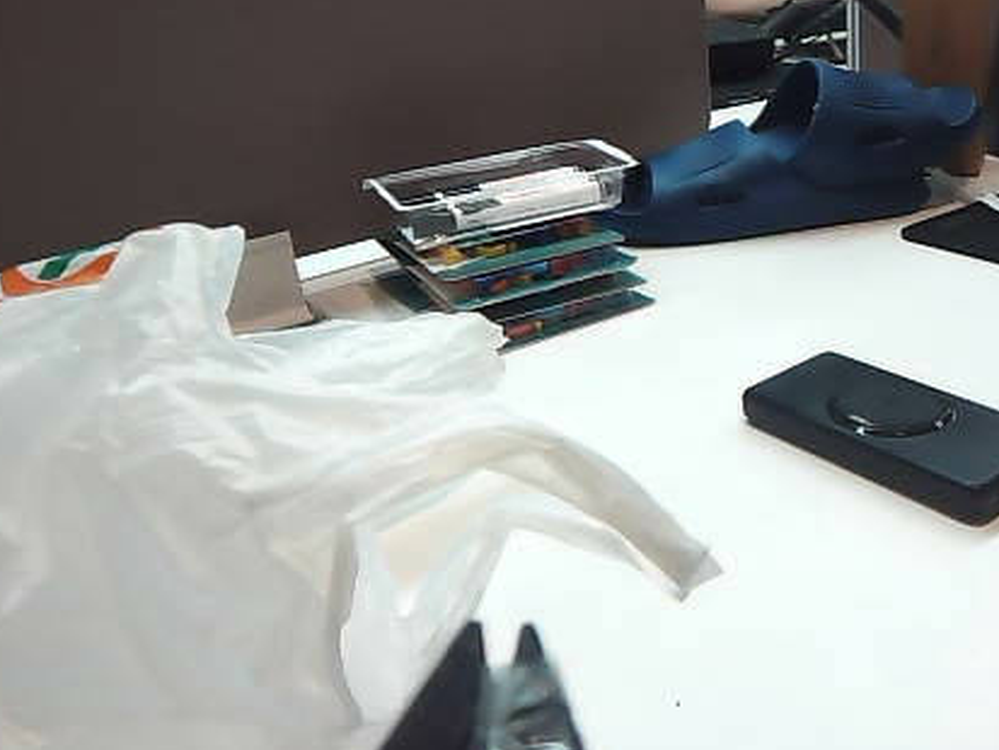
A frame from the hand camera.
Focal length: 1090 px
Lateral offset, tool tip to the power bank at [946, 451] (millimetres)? 156 millimetres to the right.
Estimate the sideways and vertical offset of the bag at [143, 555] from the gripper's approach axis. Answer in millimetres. 99 millimetres to the left, then 113 millimetres down.
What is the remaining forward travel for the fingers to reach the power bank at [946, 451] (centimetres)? About 31.0 centimetres.
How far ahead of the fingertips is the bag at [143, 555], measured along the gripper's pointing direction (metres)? About 0.123 metres.
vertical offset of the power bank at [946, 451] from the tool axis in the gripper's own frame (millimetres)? 240 millimetres down.
